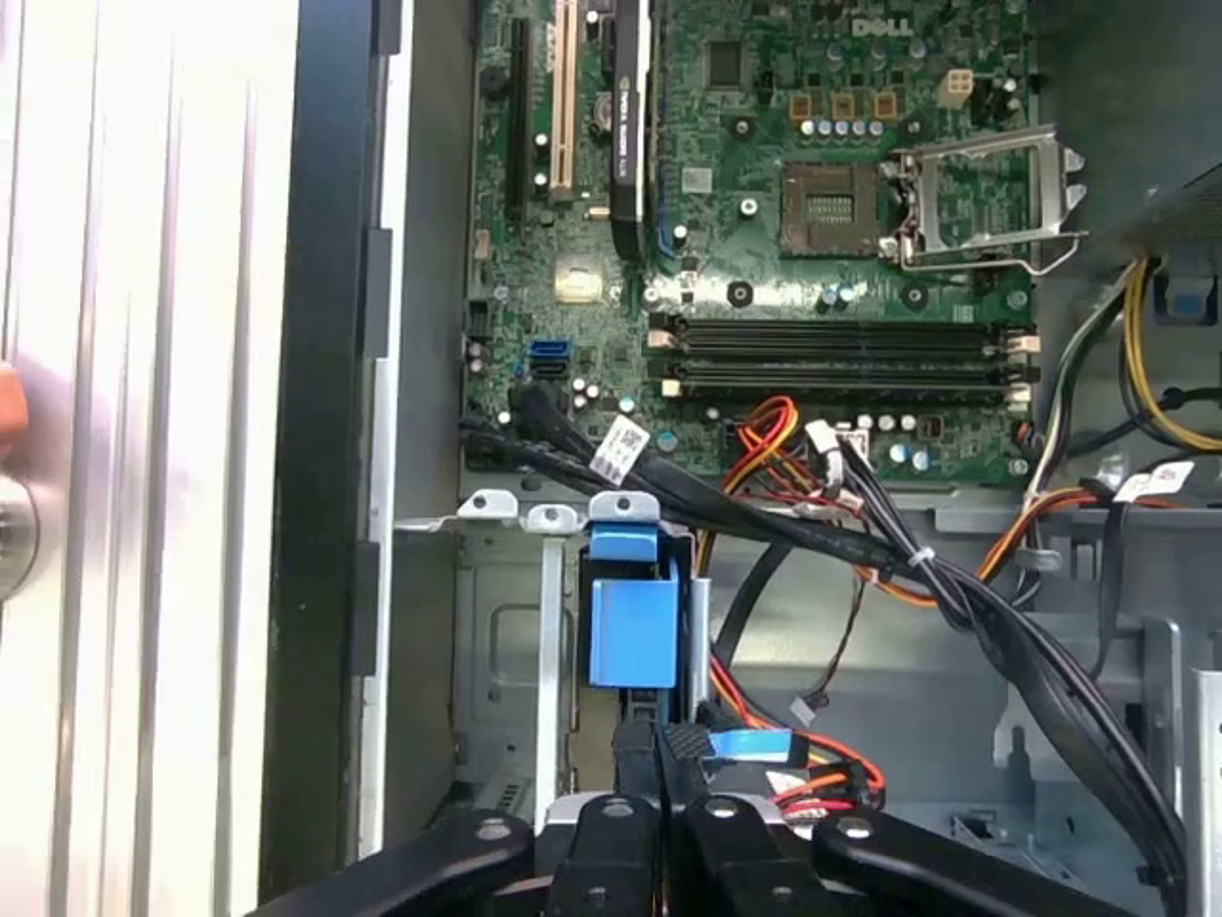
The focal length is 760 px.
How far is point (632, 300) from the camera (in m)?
0.333
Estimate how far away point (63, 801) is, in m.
0.355
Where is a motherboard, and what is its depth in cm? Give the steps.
Position in the image: (745, 201)
Edges: (474, 222), (1027, 244)
Apparent size = sqrt((1027 - 474)^2 + (244 - 222)^2) = 553 px
Physical size: about 23.3 cm
Depth = focal length * physical size / apparent size = 760 * 23.3 / 553 = 32.0 cm
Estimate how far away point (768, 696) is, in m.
0.337
